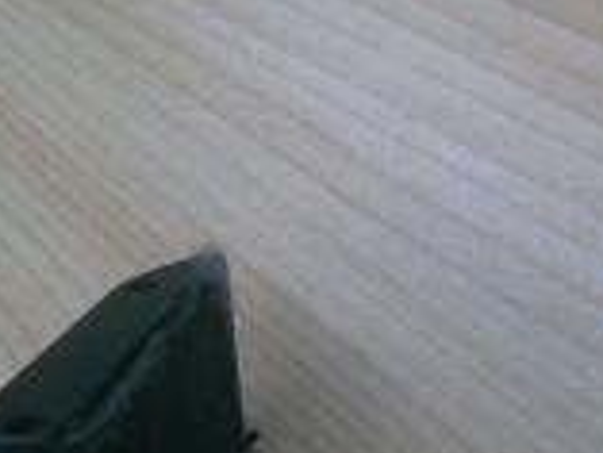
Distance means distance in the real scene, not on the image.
Between the spot at [97, 5] and the spot at [589, 36], the distance is 10.0 centimeters.
Given the spot at [589, 36] and the spot at [97, 5], the farther one from the lens is the spot at [97, 5].
The image puts the spot at [382, 347] at a depth of 13.9 centimeters.
The nearer to the camera, of the spot at [155, 408] and the spot at [466, 262], is the spot at [155, 408].
The camera is separated from the spot at [170, 78] by 17.2 centimeters.
